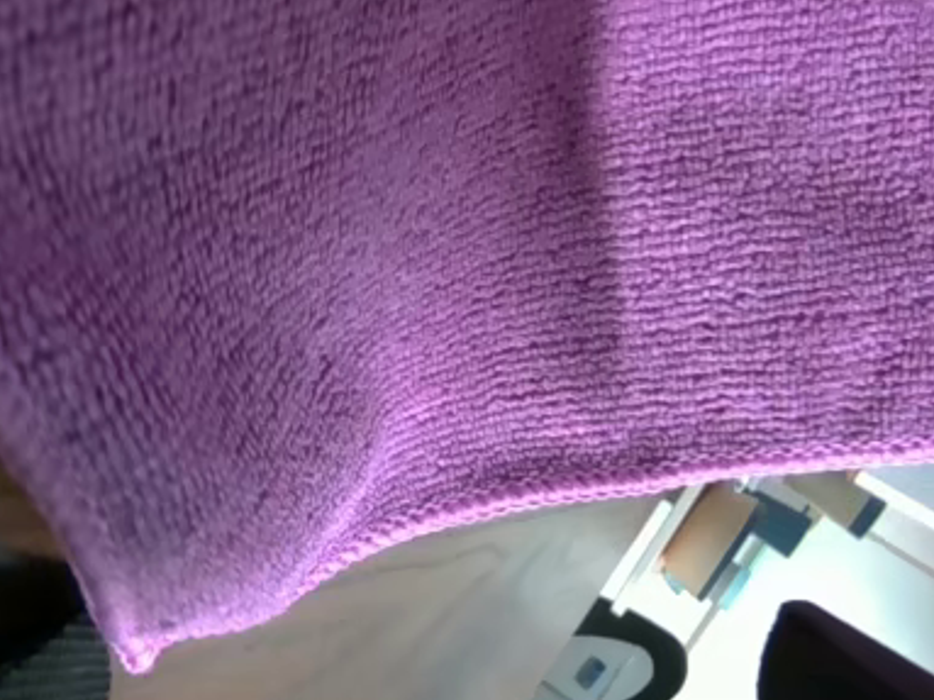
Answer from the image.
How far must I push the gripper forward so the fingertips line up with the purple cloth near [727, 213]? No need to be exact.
0.04 meters

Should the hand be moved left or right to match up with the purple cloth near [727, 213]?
Right

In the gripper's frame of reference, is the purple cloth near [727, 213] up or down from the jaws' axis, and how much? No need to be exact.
0.04 meters up

